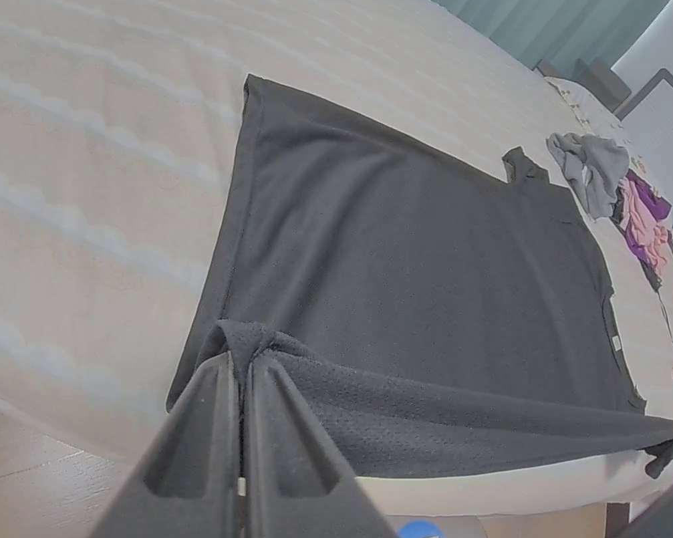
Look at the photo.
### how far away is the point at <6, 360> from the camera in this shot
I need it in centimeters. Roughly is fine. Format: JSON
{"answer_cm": 13}

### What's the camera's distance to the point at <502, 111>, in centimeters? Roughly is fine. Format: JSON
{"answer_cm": 68}

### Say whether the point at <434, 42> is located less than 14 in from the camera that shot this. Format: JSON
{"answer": false}

